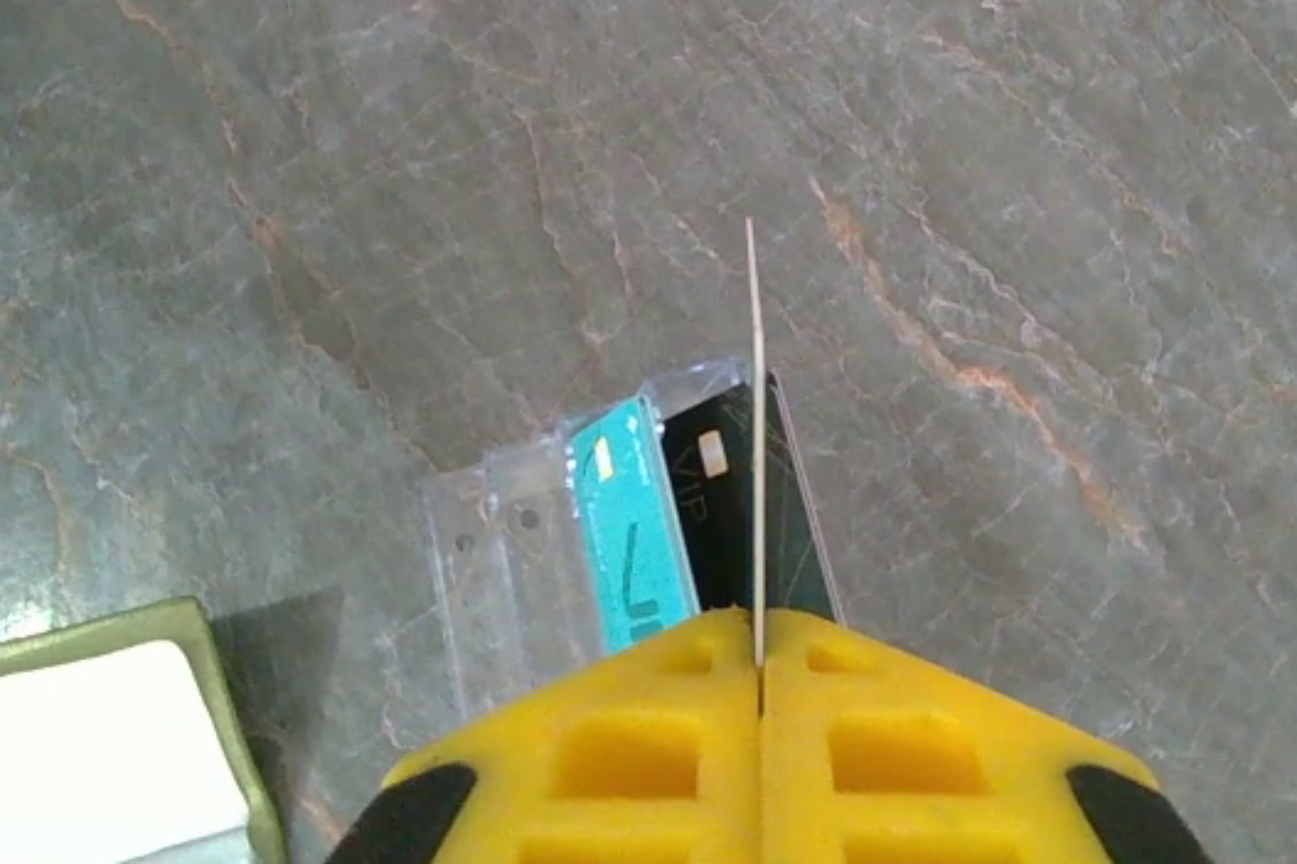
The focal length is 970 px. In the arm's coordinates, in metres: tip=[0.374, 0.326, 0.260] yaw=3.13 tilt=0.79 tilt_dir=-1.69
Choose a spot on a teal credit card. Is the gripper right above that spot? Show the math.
Teal credit card: pixel (636, 550)
Going straight down, the gripper lands at: (690, 635)
Error right in the image: about -0.017 m
Error up in the image: about 0.022 m
Image right, in the arm's axes = (cos(yaw), sin(yaw)) = (cos(3.13), sin(3.13)) = (-1.000, 0.012)
Image up, in the arm's axes = (-sin(yaw), cos(yaw)) = (-0.012, -1.000)
Move = error right * image right + error up * image up = -0.017 * (-1.000, 0.012) + 0.022 * (-0.012, -1.000) = (0.017, -0.022) m
Target = tip + move = (0.374, 0.326) + (0.017, -0.022) = (0.391, 0.304) m
Distance to move = sqrt(0.017^2 + (-0.022)^2) = 0.028 m
Lined up (within 0.02 m)? 0.028 >= 0.02, so no
